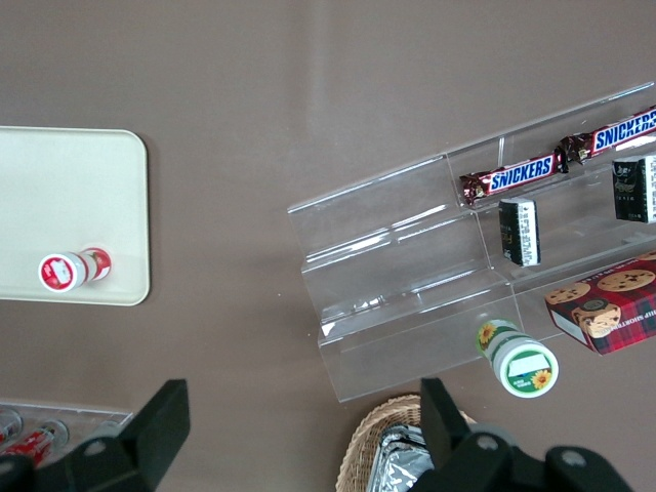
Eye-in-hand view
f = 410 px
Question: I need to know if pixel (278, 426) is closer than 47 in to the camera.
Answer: Yes

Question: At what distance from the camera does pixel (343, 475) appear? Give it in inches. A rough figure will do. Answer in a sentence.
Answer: Pixel (343, 475) lies at roughly 23 in from the camera.

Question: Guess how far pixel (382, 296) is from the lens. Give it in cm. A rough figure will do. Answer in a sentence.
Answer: The estimated depth of pixel (382, 296) from the camera is 60 cm.

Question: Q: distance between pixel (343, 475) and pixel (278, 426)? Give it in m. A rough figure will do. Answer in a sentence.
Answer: Measured point to point, pixel (343, 475) and pixel (278, 426) are 0.12 m apart.

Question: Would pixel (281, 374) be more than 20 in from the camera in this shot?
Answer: Yes

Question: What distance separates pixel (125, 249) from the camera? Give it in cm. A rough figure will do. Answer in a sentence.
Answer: Looking through the camera, pixel (125, 249) is about 61 cm away.

